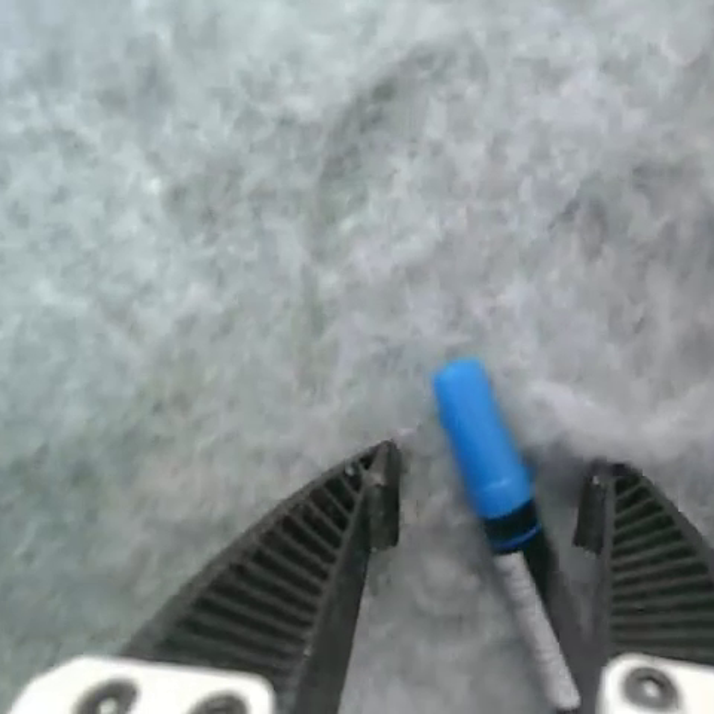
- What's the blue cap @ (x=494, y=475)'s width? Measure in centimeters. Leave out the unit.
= 1.1
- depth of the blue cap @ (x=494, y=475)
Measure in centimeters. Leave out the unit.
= 12.4
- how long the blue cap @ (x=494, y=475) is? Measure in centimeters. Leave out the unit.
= 3.0
